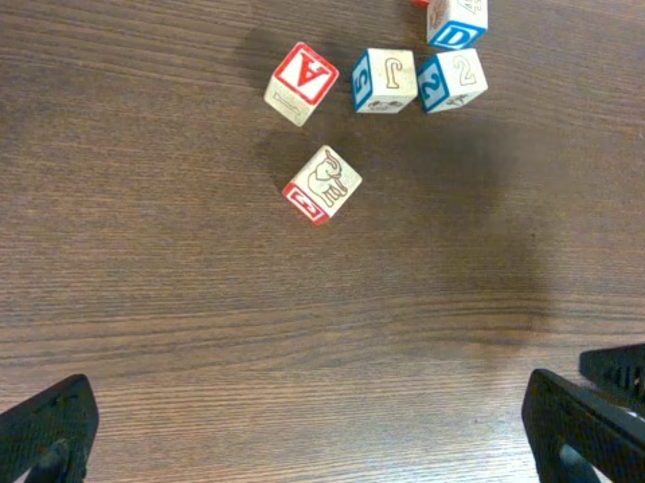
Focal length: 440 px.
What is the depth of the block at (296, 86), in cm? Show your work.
True size ≈ 4.1 cm
Opposite edges: (278, 111), (320, 56)
Size in the image = √((320 − 278)² + (111 − 56)²) = 69 px
Depth = focal length × true size / size in the image = 440 × 4.1 / 69 = 26.1 cm
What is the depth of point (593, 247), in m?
0.331
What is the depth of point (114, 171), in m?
0.245
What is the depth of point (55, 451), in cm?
8.1
